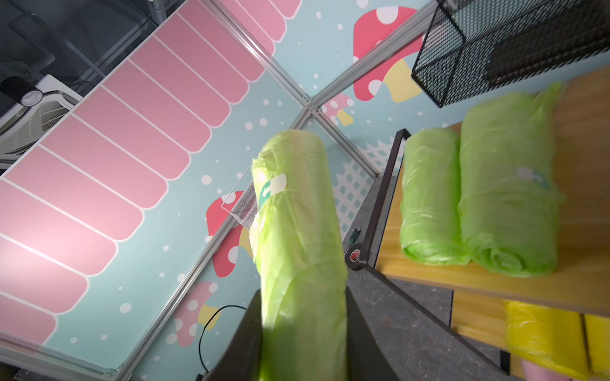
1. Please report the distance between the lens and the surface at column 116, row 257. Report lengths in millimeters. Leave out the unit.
610
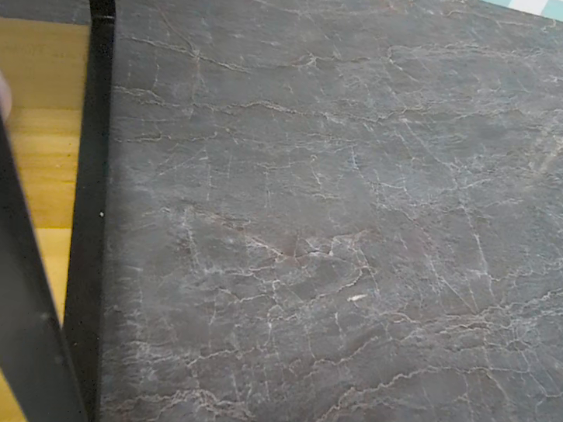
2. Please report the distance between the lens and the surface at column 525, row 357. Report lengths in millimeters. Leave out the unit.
219
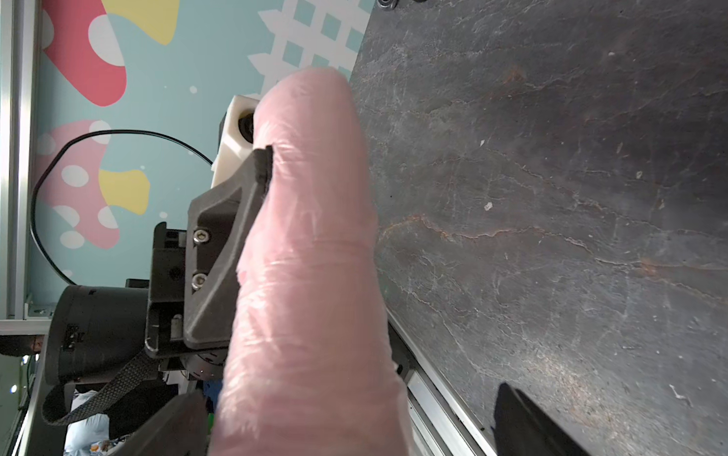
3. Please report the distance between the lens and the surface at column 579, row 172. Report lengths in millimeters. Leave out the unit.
256
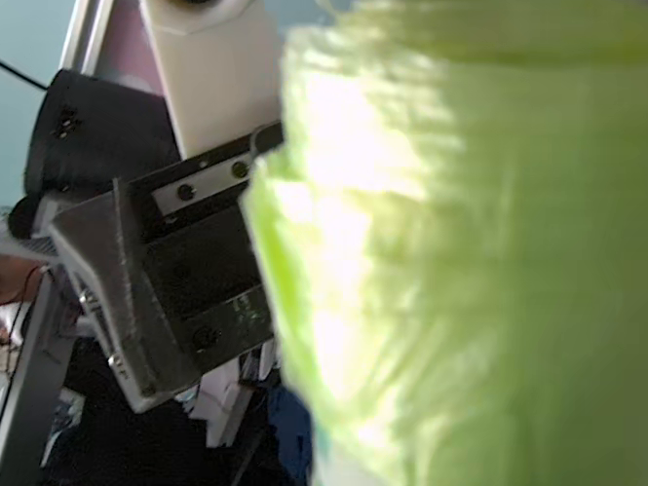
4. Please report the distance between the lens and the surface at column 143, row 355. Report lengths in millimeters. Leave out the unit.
216
